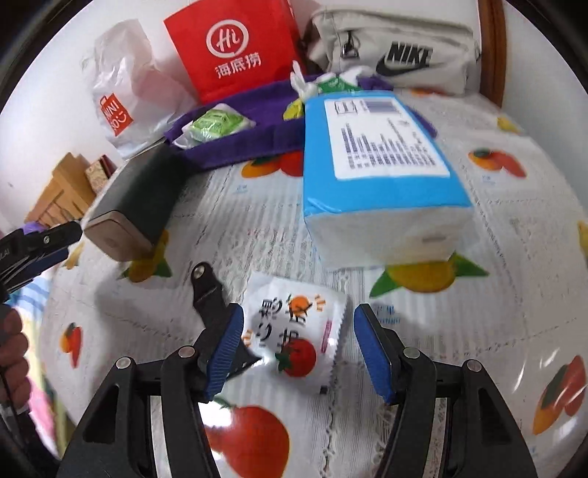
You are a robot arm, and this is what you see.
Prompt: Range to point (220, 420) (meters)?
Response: 0.102 m.

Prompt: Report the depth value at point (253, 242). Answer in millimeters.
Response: 173 mm.

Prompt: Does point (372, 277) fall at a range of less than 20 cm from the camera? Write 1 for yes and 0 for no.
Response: 1

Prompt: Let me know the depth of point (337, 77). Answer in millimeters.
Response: 254 mm.

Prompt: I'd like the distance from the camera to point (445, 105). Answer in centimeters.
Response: 26.0 cm.

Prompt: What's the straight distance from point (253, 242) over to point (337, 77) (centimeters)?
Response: 27.4 cm.

